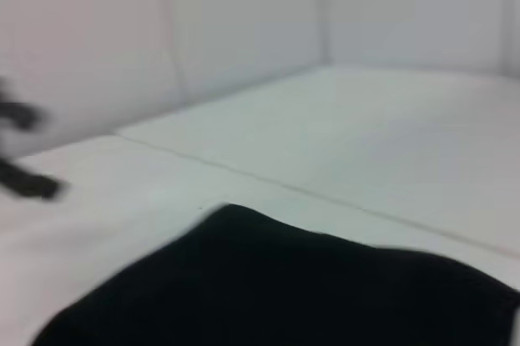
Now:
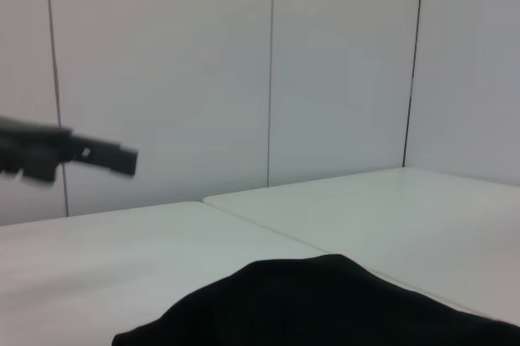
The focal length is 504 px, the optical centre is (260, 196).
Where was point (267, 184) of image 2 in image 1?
[185, 104]
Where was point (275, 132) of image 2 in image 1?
[181, 46]
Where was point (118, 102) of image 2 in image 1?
out of view
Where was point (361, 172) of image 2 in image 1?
[282, 76]
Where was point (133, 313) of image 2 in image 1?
[34, 272]
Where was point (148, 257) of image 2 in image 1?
[51, 205]
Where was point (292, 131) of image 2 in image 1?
[200, 42]
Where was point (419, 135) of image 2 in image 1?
[336, 28]
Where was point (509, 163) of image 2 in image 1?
[425, 46]
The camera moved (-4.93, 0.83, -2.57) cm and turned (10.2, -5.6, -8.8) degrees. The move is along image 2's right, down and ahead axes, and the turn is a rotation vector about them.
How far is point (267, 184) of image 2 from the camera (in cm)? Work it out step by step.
Same point in image 1: (185, 104)
Lens distortion: small
Without the rotation = (185, 104) rotated by (-10.2, 5.6, 8.8) degrees = (243, 189)
Shift in x = 243 - 267 = -24 px
Pixels from centre = 243 - 260 = -17 px
Depth = (focal length × move right - pixels from centre × move ahead) / shift = (504 × (-4.93) - (-17) × (-2.57)) / (-24) = (-2484.72 - 43.69) / (-24) = -2528.41 / (-24) = 105.4 cm
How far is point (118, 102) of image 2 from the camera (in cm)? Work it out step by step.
Same point in image 1: out of view, so can't triangulate
Depth ≈ 84.7 cm
